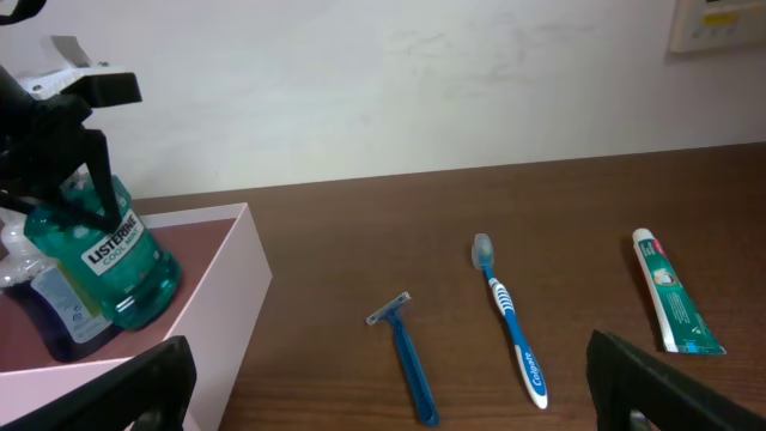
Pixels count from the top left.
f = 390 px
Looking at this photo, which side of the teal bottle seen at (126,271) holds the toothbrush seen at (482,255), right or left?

Right

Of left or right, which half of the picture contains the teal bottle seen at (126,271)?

Left

